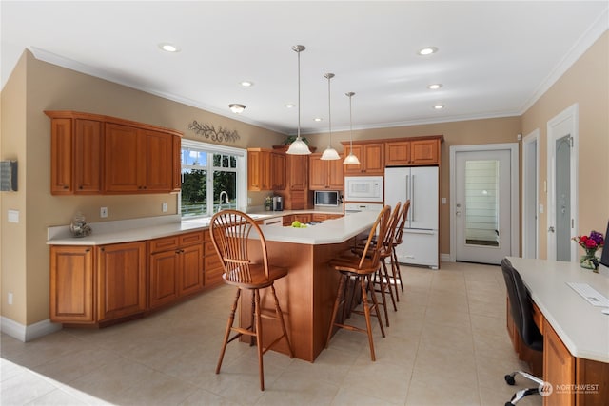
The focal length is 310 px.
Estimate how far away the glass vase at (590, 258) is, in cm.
230.5
